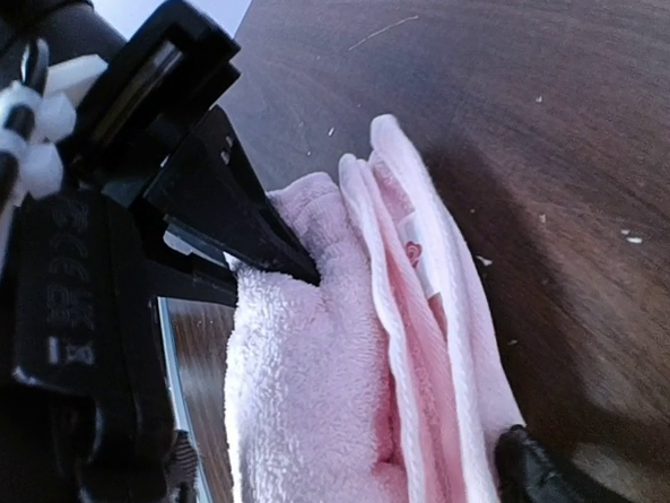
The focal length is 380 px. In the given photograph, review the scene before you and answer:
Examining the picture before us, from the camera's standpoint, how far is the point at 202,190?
0.316 feet

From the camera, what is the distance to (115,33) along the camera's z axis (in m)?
0.091

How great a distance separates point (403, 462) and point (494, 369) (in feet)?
0.115

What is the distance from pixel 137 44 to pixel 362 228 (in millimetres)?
94

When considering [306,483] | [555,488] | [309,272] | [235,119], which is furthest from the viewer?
[235,119]

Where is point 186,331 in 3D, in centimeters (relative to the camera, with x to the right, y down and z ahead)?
(-15.0, 8.1, 36.5)

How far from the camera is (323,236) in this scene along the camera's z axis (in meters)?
0.144

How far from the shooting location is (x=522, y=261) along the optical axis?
10.3 centimetres

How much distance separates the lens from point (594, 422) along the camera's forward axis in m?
0.076

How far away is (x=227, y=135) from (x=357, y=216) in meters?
0.058

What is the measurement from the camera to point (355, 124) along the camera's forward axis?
0.186 metres

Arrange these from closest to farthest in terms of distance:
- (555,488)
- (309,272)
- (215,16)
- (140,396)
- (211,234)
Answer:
(140,396) < (555,488) < (211,234) < (309,272) < (215,16)

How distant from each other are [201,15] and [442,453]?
12.6 cm

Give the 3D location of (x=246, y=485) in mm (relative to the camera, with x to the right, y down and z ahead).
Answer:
(-22, 58, 81)

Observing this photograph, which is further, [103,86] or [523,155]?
[523,155]

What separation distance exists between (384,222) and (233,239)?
0.050m

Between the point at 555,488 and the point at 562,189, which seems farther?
the point at 562,189

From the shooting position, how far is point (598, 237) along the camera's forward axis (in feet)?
0.279

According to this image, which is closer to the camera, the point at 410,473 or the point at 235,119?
the point at 410,473

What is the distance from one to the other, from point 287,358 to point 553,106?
0.110 m

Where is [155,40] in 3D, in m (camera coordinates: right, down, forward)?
(-0.043, -0.050, 0.074)

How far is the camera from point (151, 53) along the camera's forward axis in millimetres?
77

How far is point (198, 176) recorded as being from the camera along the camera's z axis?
3.67 inches
